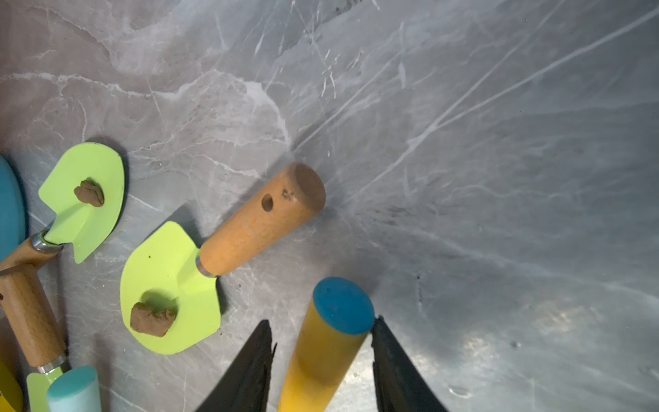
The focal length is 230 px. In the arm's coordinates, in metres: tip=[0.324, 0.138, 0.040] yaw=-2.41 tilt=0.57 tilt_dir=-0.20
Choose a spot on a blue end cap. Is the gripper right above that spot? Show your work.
Blue end cap: at (343, 307)
Spot straight below the gripper: (323, 332)
Gap right in the image ≈ 0.009 m
Gap up in the image ≈ 0.013 m
Image right, in the arm's axes = (cos(yaw), sin(yaw)) = (cos(-2.41), sin(-2.41)) = (-0.744, -0.668)
Image up, in the arm's axes = (-sin(yaw), cos(yaw)) = (0.668, -0.744)
Move = gap right · image right + gap up · image up = 0.009 · (-0.744, -0.668) + 0.013 · (0.668, -0.744) = (0.002, -0.016) m
Target = tip + move = (0.324, 0.138) + (0.002, -0.016) = (0.326, 0.122) m
Distance to move = √(0.002² + (-0.016)²) = 0.016 m
Lined up (within 0.02 m)? 0.016 < 0.02, so yes
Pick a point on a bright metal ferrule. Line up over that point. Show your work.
Bright metal ferrule: at (204, 271)
Spot straight below the gripper: (323, 332)
Gap right in the image ≈ -0.074 m
Gap up in the image ≈ 0.013 m
Image right, in the arm's axes = (cos(yaw), sin(yaw)) = (cos(-2.41), sin(-2.41)) = (-0.744, -0.668)
Image up, in the arm's axes = (-sin(yaw), cos(yaw)) = (0.668, -0.744)
Move = gap right · image right + gap up · image up = -0.074 · (-0.744, -0.668) + 0.013 · (0.668, -0.744) = (0.064, 0.040) m
Target = tip + move = (0.324, 0.138) + (0.064, 0.040) = (0.388, 0.178) m
Distance to move = √(0.064² + 0.040²) = 0.075 m
Lined up to begin with (within 0.02 m)? 0.075 ≥ 0.02, so no
